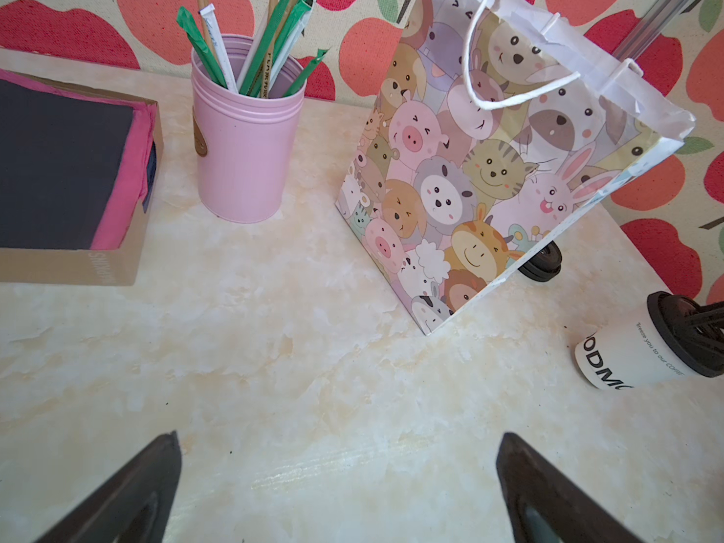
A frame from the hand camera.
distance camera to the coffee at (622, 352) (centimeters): 41
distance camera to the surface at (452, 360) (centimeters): 40
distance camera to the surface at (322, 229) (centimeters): 44
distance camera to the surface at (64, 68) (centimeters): 42
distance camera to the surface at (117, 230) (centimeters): 29
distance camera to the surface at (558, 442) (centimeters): 40
